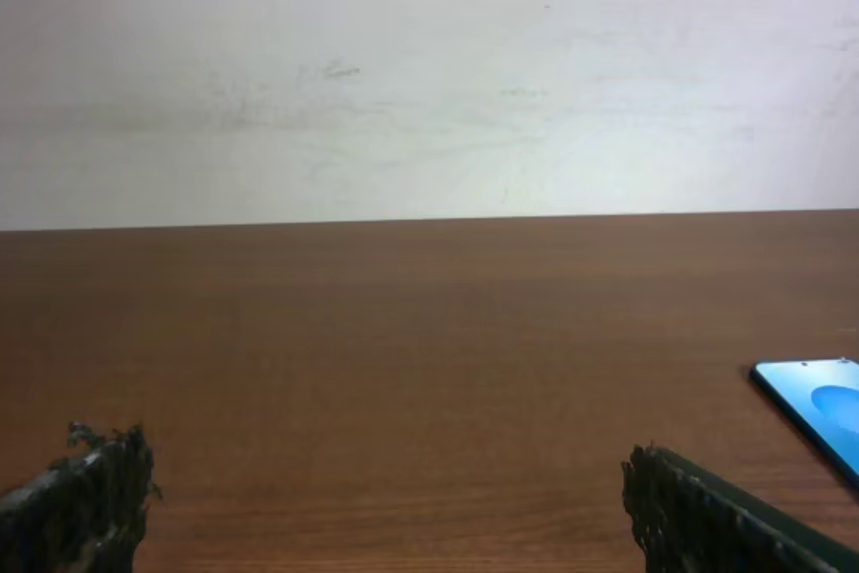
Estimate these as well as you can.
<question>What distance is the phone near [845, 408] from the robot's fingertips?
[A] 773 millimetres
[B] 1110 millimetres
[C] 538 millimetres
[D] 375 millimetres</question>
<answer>[D] 375 millimetres</answer>
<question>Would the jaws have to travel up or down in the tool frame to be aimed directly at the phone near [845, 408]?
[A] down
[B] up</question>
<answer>[A] down</answer>
